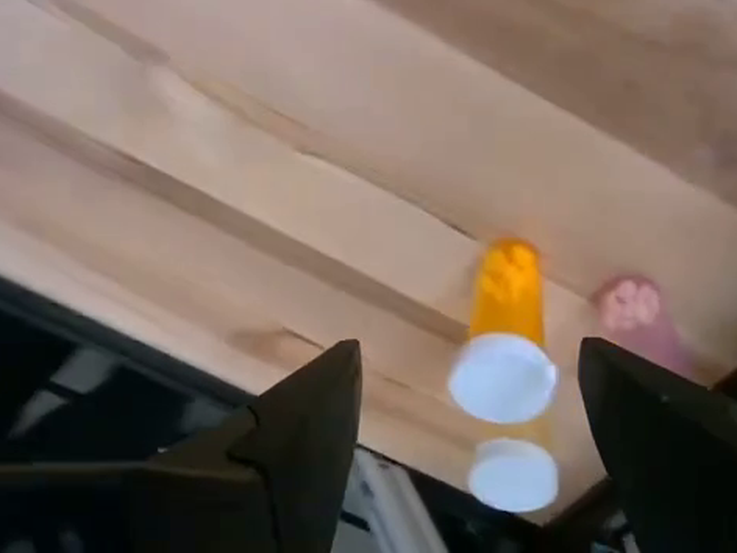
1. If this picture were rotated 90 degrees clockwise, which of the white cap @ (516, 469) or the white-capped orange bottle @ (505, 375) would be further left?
The white cap
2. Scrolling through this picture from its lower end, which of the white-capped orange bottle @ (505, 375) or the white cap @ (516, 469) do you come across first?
The white cap
